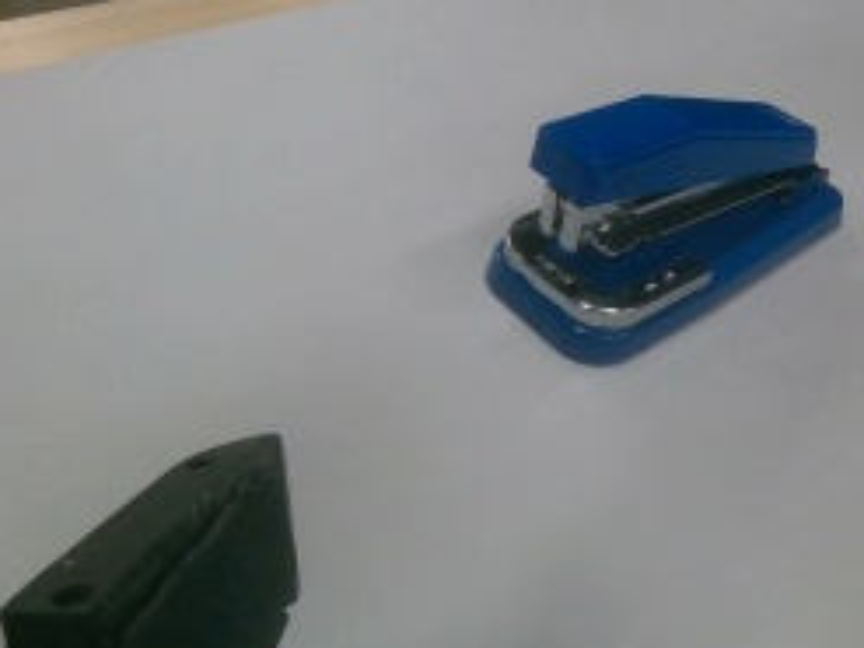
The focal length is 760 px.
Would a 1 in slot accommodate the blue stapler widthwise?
No
